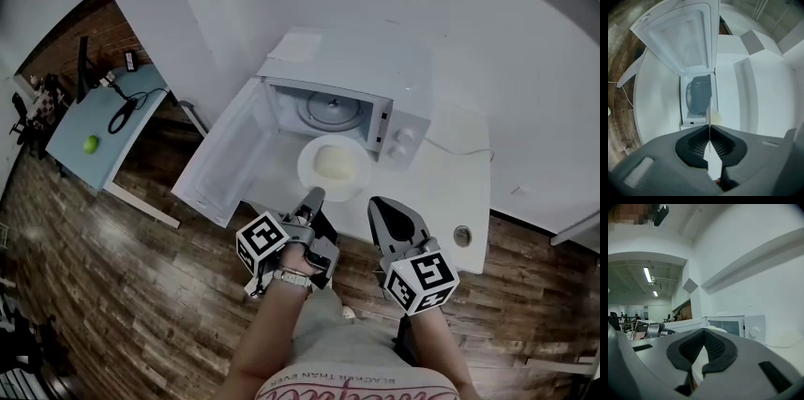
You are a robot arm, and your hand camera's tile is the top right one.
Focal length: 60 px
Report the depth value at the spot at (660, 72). Somewhere near 22 centimetres.
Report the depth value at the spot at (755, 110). Somewhere near 54 centimetres.
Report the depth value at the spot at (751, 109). Somewhere near 61 centimetres.
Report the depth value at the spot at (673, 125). Somewhere near 30 centimetres.
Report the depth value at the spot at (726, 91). Somewhere near 68 centimetres.
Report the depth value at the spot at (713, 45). Somewhere near 16 centimetres.
